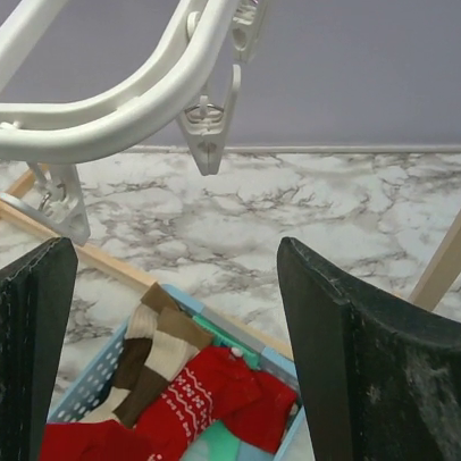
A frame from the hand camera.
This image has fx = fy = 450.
Which vertical edge of the frame is not the closest one to the basket at column 85, row 395, right or left?
right

If the gripper traveled in a straight line from the camera to each object, which trip would be longer, the white clip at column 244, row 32 or the red sock at column 214, row 386?
the red sock

If the basket at column 85, row 395 were knocked straight sideways toward the closer of the photo's left and right edges, which edge would it head for, left or right?
left

If rows were numbered upward starting from the bottom edge, which of the red sock at column 214, row 386 or the white clip would be in a lower-numbered row?
the red sock

